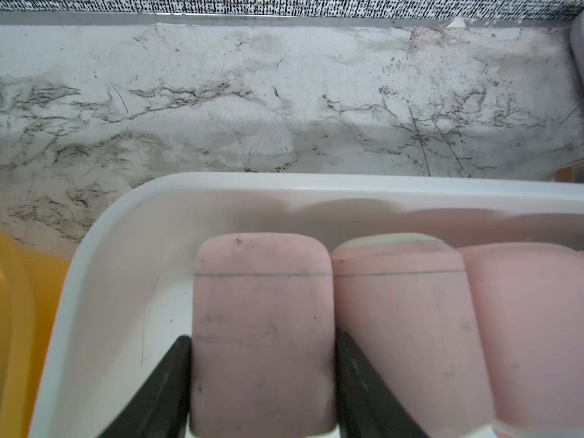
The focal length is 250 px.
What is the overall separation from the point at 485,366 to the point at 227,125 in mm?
201

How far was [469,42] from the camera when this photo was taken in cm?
25.9

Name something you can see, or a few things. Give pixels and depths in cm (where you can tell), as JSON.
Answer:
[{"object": "pink pencil sharpener", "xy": [262, 303], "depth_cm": 8.9}, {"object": "white storage box", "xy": [297, 181]}]

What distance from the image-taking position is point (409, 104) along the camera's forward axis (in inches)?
9.05

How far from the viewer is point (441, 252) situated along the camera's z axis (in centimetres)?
10.6

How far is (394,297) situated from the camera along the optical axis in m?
0.10

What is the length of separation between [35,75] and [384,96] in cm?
30.3

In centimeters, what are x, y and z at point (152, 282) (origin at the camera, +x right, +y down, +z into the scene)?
(-8.7, 3.6, 14.2)

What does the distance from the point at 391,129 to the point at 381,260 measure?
157 mm

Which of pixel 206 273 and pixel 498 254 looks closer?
pixel 206 273

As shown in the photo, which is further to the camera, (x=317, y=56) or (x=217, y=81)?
(x=317, y=56)

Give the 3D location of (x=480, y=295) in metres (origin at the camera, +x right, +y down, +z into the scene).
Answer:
(0.077, 0.029, 0.114)

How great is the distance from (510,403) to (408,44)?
26.3 cm

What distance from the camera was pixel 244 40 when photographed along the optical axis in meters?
0.22

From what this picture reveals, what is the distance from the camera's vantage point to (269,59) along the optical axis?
0.22 m

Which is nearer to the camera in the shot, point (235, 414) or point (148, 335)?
point (235, 414)

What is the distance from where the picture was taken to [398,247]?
0.337 ft

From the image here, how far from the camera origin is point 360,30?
24.2 cm
